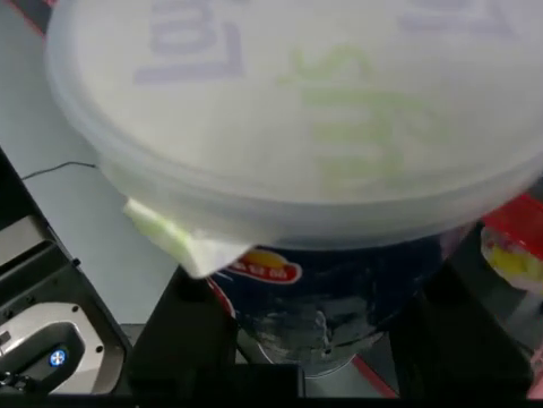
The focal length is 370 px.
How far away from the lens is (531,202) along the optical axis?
282 millimetres

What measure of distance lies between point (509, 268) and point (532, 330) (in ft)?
0.358

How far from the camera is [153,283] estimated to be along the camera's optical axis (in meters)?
1.313

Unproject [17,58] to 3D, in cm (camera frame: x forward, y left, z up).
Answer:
(197.3, 134.5, 77.0)

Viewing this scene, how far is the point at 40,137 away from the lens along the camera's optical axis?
5.573 ft

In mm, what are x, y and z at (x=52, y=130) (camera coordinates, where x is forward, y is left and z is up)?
(1706, 1003, 334)

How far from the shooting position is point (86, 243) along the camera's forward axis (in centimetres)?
145.3

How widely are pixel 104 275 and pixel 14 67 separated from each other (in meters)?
1.347

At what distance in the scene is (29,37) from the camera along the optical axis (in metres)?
2.030

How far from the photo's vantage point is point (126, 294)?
131.4 cm

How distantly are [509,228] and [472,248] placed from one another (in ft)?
1.470

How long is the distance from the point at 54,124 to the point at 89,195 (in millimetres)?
451

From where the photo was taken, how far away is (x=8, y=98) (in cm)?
185.0

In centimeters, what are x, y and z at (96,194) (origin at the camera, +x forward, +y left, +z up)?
(154.8, 72.6, 3.9)

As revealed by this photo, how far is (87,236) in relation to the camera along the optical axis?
1.465 meters

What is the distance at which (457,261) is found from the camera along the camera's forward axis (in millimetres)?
702
